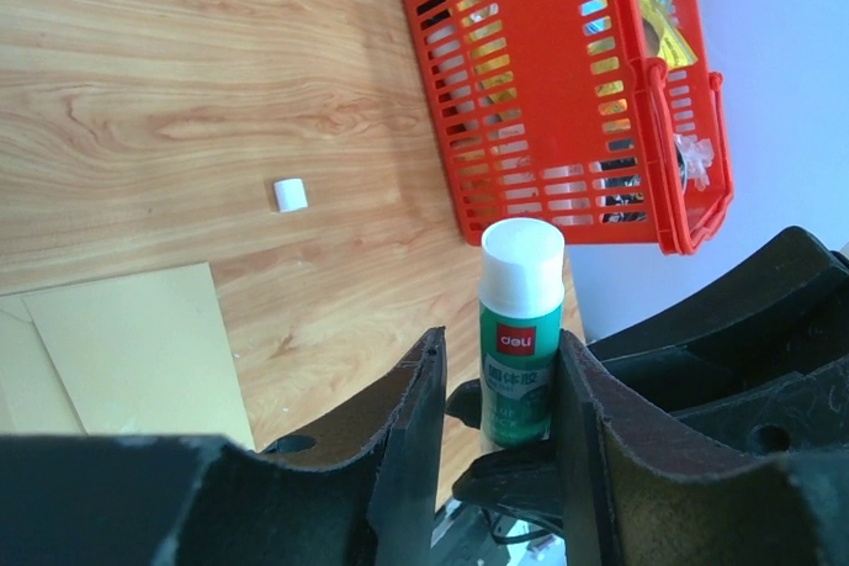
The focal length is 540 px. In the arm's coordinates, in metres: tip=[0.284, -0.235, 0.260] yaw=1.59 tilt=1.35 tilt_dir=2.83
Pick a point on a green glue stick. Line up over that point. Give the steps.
Green glue stick: at (523, 242)
Going straight down, the gripper lands at: (104, 375)
Error right in the image ≈ -0.032 m (as if seen from straight overhead; perspective puts the point's pixel right of the landing spot)
Error up in the image ≈ 0.014 m
Image right, in the arm's axes = (cos(yaw), sin(yaw)) = (cos(1.59), sin(1.59)) = (-0.019, 1.000)
Image up, in the arm's axes = (-sin(yaw), cos(yaw)) = (-1.000, -0.019)
Move = error right · image right + error up · image up = -0.032 · (-0.019, 1.000) + 0.014 · (-1.000, -0.019) = (-0.013, -0.032) m
New position = tip + move = (0.284, -0.235) + (-0.013, -0.032) = (0.271, -0.267) m
Distance to move = √((-0.013)² + (-0.032)²) = 0.035 m
Lined up already (within 0.02 m)? 0.035 ≥ 0.02, so no
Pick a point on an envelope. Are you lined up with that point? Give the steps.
Envelope: at (101, 355)
Going straight down, the gripper lands at: (104, 375)
Error right in the image ≈ -0.004 m
Error up in the image ≈ 0.010 m
Image right, in the arm's axes = (cos(yaw), sin(yaw)) = (cos(1.59), sin(1.59)) = (-0.019, 1.000)
Image up, in the arm's axes = (-sin(yaw), cos(yaw)) = (-1.000, -0.019)
Move = error right · image right + error up · image up = -0.004 · (-0.019, 1.000) + 0.010 · (-1.000, -0.019) = (-0.010, -0.004) m
New position = tip + move = (0.284, -0.235) + (-0.010, -0.004) = (0.274, -0.239) m
Distance to move = √((-0.010)² + (-0.004)²) = 0.011 m
Lined up (within 0.02 m)? 0.011 < 0.02, so yes
